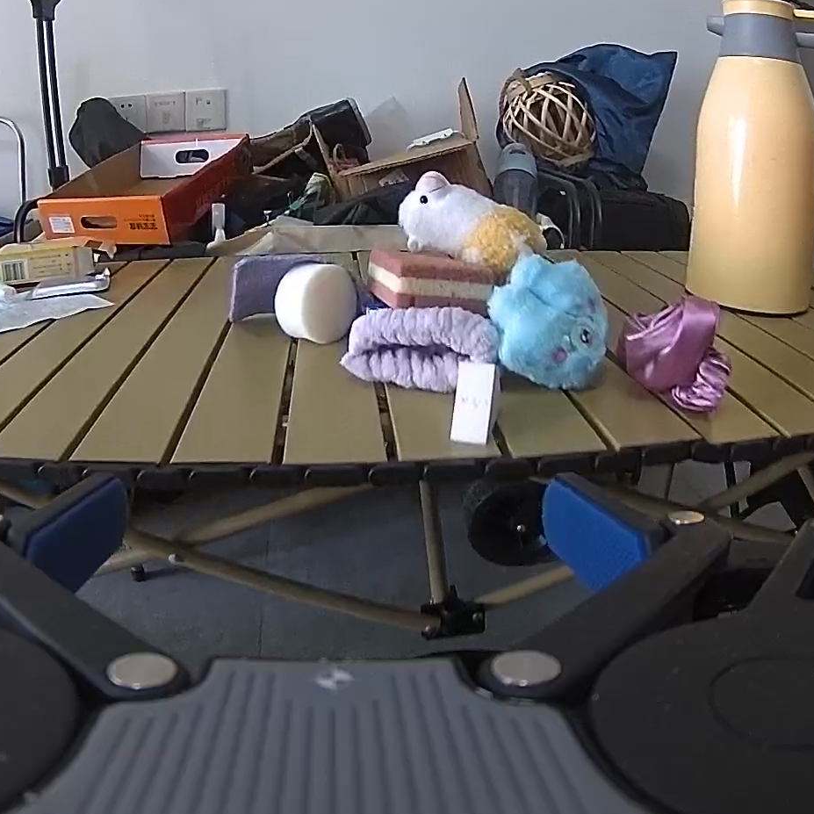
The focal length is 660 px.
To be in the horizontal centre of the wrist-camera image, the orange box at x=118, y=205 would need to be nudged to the right.
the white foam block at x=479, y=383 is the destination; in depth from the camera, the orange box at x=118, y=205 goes closer
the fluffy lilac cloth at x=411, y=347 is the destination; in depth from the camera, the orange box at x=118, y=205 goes closer
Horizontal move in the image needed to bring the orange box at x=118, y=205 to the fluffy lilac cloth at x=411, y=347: right.
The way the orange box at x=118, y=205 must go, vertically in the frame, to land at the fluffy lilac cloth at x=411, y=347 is down.
